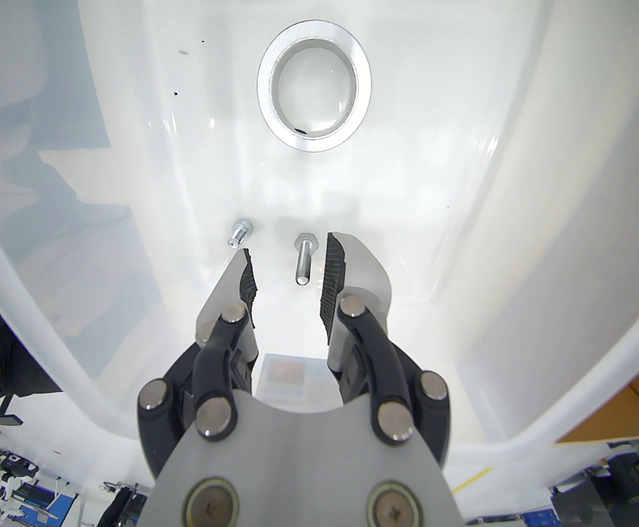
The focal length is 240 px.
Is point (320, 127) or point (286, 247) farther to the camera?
point (286, 247)

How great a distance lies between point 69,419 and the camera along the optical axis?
6.566ft

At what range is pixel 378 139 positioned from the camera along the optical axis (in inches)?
4.83

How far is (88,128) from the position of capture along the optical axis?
124 millimetres

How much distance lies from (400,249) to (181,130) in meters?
0.146

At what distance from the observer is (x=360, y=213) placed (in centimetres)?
14.6

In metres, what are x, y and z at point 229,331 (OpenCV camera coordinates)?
(-0.026, 0.025, 0.081)

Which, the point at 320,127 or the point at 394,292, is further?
the point at 394,292

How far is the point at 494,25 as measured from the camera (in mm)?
92

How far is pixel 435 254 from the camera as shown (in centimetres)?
15.8

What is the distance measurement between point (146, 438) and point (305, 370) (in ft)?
0.305

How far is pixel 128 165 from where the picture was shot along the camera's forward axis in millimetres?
136

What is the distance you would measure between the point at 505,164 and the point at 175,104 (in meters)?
0.178

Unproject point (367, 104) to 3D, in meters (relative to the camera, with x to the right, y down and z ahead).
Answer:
(0.029, -0.073, 0.112)

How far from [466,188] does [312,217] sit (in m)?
0.092

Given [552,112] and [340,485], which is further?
[552,112]

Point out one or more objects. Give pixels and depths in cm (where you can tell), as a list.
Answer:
- ring (265, 87)
- tray (424, 150): 12.4 cm
- long bolt (302, 259)

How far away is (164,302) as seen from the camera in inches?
7.09
